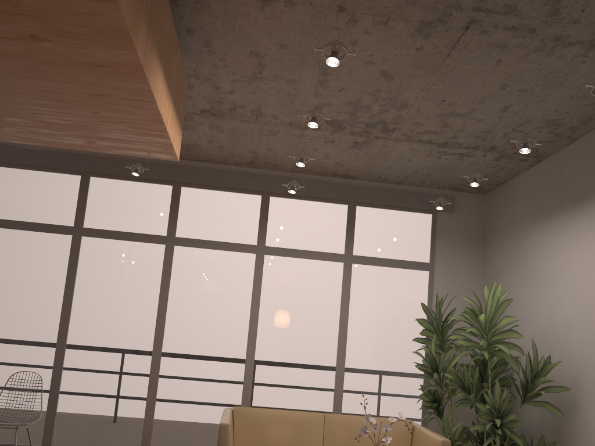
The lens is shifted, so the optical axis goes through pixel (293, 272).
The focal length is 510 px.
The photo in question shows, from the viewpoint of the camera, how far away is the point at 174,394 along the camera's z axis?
5579 mm

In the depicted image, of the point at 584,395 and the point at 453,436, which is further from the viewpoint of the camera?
the point at 453,436

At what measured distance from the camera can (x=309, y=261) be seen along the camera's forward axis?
590 cm

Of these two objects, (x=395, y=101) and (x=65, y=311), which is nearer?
(x=395, y=101)

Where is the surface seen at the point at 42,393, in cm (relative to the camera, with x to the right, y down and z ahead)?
(-255, 122, 519)

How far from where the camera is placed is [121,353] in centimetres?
558

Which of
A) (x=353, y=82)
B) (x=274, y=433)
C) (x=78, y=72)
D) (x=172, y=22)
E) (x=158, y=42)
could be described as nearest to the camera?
(x=78, y=72)

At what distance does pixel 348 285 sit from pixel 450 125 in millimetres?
2177

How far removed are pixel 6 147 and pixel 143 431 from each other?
3490 mm

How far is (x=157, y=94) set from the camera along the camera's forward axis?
2.71 metres

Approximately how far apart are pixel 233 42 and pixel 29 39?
61.4 inches

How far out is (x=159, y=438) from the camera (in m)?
5.51

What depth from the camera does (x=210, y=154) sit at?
18.6ft

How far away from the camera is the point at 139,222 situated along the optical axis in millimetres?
5778

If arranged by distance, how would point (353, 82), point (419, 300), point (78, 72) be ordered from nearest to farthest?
1. point (78, 72)
2. point (353, 82)
3. point (419, 300)

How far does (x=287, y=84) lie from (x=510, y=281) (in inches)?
124

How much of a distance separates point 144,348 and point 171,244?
3.89 ft

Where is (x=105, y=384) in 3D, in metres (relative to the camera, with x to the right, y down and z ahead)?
(-2.03, 1.21, 5.53)

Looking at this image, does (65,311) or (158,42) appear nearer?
(158,42)

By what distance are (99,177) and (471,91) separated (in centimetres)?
404

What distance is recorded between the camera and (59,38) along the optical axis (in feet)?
7.11

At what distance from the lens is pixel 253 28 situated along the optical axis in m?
3.29

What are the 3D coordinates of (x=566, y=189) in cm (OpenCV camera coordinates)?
(244, -75, 459)
